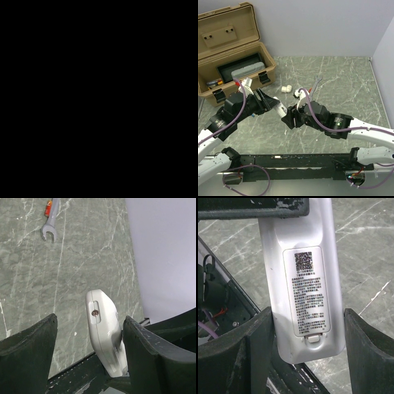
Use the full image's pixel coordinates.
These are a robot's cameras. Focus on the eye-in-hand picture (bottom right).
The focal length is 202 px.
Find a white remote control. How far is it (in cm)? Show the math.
Position in the image: (302, 236)
Edges: (266, 272), (337, 264)
Apparent span = √((337 - 266)² + (272 - 264)²) = 71 px
Actual span ≈ 4.6 cm
Distance from the camera = focal length · actual span / apparent span = 202 · 4.6 / 71 = 13.1 cm
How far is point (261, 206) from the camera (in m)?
0.108
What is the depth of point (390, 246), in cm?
37.7
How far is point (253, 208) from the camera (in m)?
0.108
